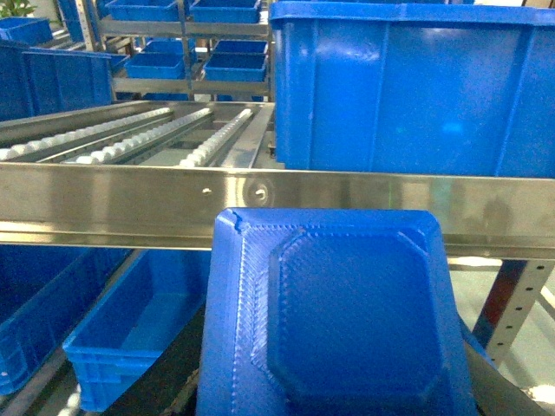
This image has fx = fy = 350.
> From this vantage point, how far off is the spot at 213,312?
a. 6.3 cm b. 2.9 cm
a
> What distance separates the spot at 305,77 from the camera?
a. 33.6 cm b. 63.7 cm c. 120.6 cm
a
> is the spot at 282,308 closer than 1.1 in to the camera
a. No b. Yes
a
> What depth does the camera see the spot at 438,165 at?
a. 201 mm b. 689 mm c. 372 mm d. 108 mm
c
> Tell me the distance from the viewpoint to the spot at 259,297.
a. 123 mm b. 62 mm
b
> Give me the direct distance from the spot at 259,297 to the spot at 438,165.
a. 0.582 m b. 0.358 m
b
